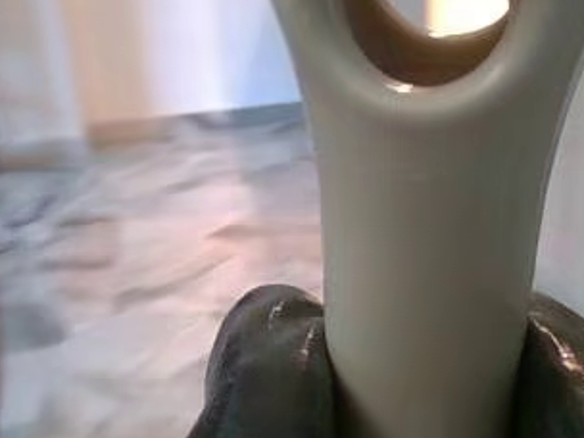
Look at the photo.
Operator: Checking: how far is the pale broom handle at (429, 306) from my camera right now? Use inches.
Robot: 2.7 inches
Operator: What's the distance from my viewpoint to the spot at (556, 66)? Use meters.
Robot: 0.067 meters
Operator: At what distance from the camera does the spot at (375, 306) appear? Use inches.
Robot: 2.8 inches
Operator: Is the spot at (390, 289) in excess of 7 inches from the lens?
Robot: No
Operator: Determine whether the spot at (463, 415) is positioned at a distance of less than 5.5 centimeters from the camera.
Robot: No
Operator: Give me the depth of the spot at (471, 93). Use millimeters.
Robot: 61 millimeters
